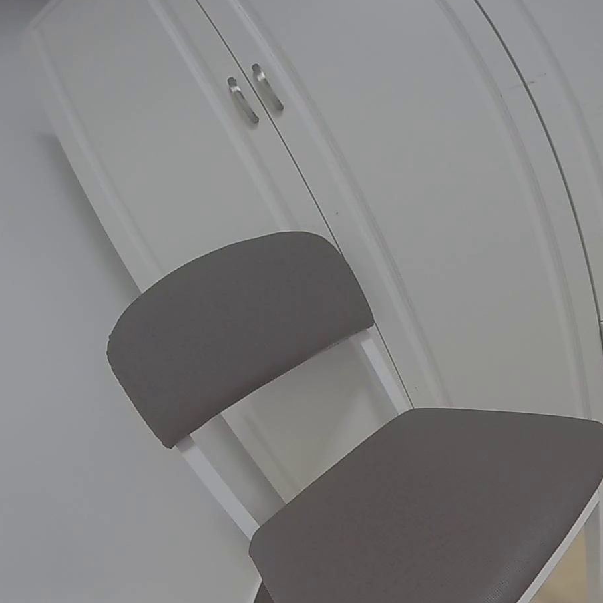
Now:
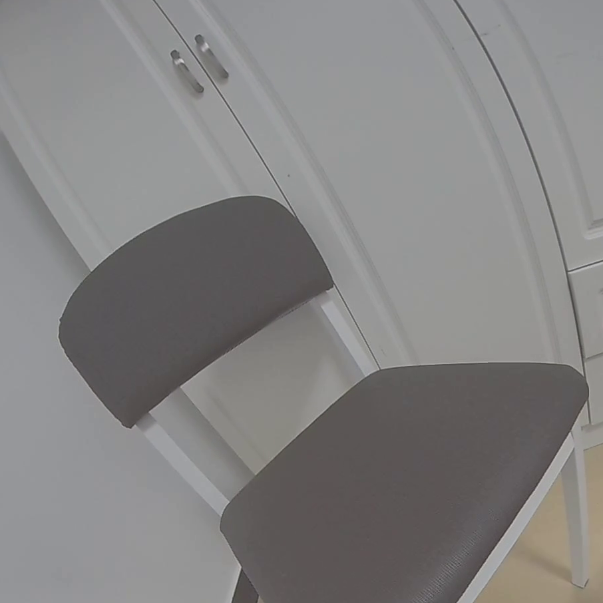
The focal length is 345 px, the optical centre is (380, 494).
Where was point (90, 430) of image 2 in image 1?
[125, 440]
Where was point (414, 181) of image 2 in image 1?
[457, 227]
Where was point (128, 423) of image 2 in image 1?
[169, 444]
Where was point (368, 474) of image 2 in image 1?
[400, 515]
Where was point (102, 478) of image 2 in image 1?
[133, 489]
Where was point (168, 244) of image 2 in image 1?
[220, 273]
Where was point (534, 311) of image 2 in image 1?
[566, 358]
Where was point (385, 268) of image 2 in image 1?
[424, 310]
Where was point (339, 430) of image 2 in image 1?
[373, 467]
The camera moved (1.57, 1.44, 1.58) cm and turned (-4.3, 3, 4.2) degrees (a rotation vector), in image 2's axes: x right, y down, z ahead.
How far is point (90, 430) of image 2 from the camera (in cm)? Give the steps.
Same point in image 1: (125, 440)
Lens distortion: too large to triangulate
Estimated depth ≈ 62.8 cm
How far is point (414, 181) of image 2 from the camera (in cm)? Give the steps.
Same point in image 1: (457, 227)
Lens distortion: too large to triangulate
Estimated depth ≈ 43.2 cm
